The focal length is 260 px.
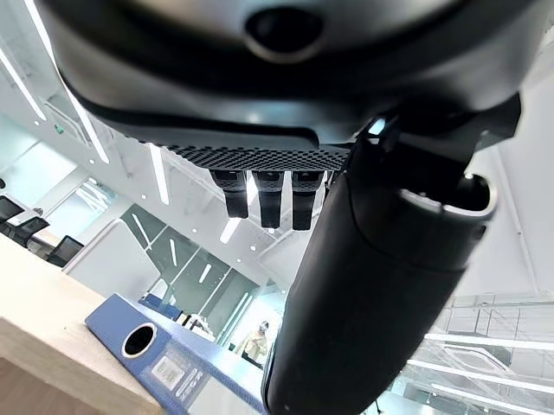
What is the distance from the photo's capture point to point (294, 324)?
0.07 meters

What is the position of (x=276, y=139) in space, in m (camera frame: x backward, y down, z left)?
(-0.060, -0.018, 0.003)

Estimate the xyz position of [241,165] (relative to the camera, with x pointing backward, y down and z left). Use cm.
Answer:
(-10.5, -2.1, 1.9)

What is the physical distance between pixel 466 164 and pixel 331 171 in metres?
0.07

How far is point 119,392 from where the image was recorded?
0.17 m

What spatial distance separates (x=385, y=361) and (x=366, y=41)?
0.224 feet

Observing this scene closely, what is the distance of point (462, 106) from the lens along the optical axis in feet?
0.16

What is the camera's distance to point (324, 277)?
0.06 m

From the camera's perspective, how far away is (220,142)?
6.3 cm

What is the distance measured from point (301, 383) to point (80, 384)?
6.82 inches

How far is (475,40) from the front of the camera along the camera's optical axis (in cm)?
3.9

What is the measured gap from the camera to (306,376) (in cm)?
7.4

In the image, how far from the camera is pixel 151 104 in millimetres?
50

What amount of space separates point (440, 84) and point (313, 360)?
6.9 cm

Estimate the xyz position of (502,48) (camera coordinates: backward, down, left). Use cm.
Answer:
(-4.0, -2.6, -3.2)

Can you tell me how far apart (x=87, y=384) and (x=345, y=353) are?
19.0 centimetres

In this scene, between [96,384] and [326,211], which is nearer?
[326,211]

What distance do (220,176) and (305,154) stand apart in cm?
8.2

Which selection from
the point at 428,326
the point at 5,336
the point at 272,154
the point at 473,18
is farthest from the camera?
the point at 5,336

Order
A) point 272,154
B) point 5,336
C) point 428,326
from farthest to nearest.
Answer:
point 5,336 > point 272,154 > point 428,326

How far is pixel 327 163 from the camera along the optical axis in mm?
94

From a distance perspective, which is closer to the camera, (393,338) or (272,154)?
(393,338)
